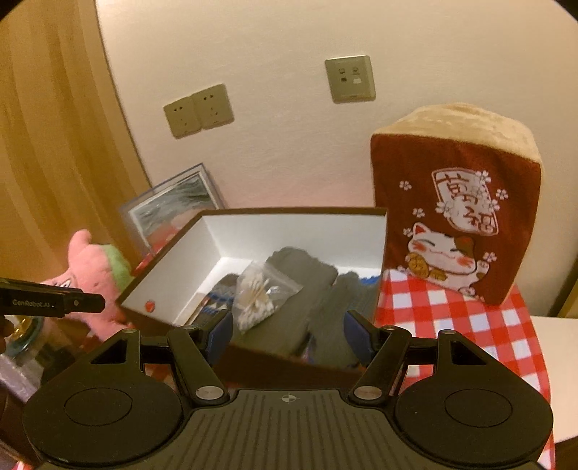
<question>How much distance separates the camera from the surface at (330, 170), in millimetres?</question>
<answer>around 547 millimetres</answer>
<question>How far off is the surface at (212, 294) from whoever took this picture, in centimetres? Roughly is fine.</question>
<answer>around 43 centimetres</answer>
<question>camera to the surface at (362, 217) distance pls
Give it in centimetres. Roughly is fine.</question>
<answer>around 37 centimetres</answer>
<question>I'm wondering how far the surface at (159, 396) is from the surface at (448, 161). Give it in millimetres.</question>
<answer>around 324 millimetres</answer>
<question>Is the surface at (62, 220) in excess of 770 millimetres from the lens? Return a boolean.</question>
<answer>false</answer>
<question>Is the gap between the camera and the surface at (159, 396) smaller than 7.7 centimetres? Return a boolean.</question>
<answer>true</answer>
